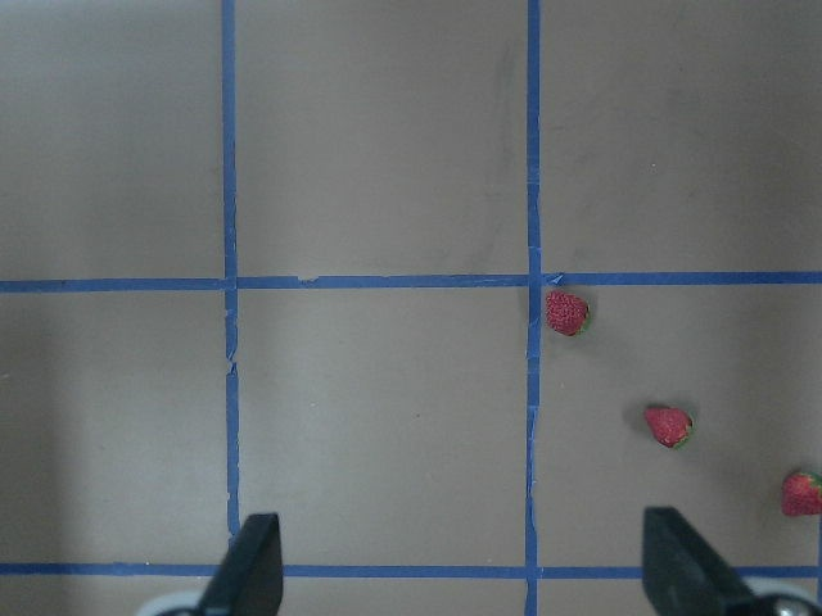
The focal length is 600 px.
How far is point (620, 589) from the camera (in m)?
0.487
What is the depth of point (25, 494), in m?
0.494
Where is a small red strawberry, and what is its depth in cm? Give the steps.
Location: (800, 487)
Edge pixels: (801, 472), (801, 515)
Size in pixels = 515 - 472 = 43 px
Real size ≈ 3.4 cm
Distance = focal length · real size / size in pixels = 600 · 3.4 / 43 = 47.4 cm
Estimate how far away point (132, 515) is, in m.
0.493
